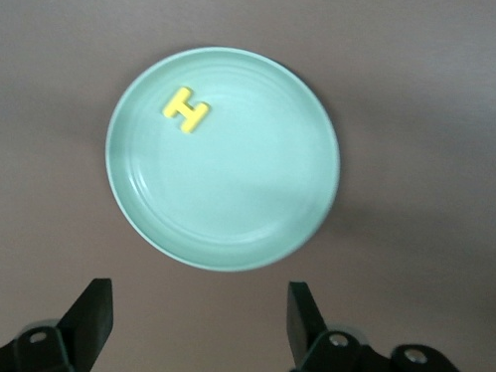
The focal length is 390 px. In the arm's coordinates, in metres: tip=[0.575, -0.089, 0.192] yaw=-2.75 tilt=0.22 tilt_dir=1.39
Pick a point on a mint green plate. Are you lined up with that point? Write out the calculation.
Mint green plate: pixel (231, 194)
Where the gripper would land: (237, 172)
Offset right in the image ≈ -0.007 m
Offset up in the image ≈ -0.021 m
Image right, in the arm's axes = (cos(yaw), sin(yaw)) = (cos(-2.75), sin(-2.75)) = (-0.924, -0.382)
Image up, in the arm's axes = (-sin(yaw), cos(yaw)) = (0.382, -0.924)
Move = offset right × image right + offset up × image up = -0.007 × (-0.924, -0.382) + (-0.021) × (0.382, -0.924) = (-0.002, 0.022) m
New position = tip + move = (0.575, -0.089) + (-0.002, 0.022) = (0.573, -0.067) m
Length of the move = √((-0.002)² + 0.022²) = 0.022 m
Lined up (within 0.02 m)? 0.022 ≥ 0.02, so no
